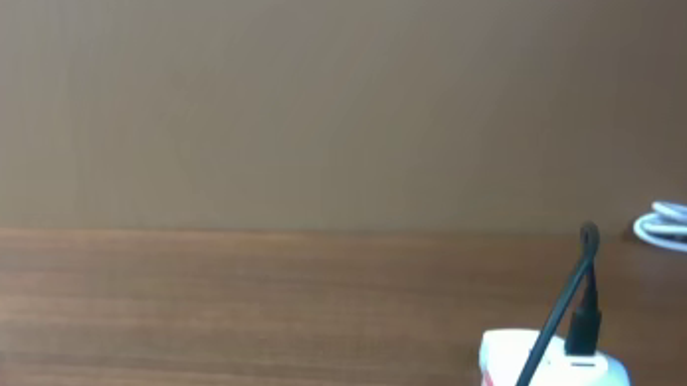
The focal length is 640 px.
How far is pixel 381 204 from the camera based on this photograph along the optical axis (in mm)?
643

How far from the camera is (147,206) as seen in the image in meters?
0.630

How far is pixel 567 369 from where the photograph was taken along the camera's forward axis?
34.7cm

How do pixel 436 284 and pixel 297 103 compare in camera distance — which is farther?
pixel 297 103

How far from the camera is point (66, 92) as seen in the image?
1.922 ft

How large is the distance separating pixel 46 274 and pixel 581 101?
503mm

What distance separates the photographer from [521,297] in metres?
0.540

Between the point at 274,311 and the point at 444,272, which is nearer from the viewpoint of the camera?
the point at 274,311

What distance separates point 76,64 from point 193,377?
32.9 cm

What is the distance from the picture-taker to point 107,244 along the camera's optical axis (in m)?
0.600

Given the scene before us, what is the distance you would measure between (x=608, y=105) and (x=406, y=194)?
19.3 centimetres

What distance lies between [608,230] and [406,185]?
20.4cm

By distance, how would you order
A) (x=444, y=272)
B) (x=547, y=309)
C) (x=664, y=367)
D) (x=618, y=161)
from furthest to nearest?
(x=618, y=161)
(x=444, y=272)
(x=547, y=309)
(x=664, y=367)

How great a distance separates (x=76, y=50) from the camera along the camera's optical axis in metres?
0.574

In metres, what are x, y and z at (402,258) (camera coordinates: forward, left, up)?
(0.602, -0.053, -0.061)

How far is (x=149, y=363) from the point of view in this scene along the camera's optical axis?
42.3cm

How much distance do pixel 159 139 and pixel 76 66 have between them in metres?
0.101

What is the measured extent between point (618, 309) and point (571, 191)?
0.151m

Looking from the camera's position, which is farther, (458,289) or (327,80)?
(327,80)

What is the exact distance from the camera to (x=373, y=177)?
0.633 m

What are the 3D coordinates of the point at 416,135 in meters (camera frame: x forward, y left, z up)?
(0.620, -0.066, 0.052)

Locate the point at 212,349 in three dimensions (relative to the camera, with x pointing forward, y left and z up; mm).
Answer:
(444, 93, -111)

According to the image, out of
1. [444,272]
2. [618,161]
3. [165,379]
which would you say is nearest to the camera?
[165,379]
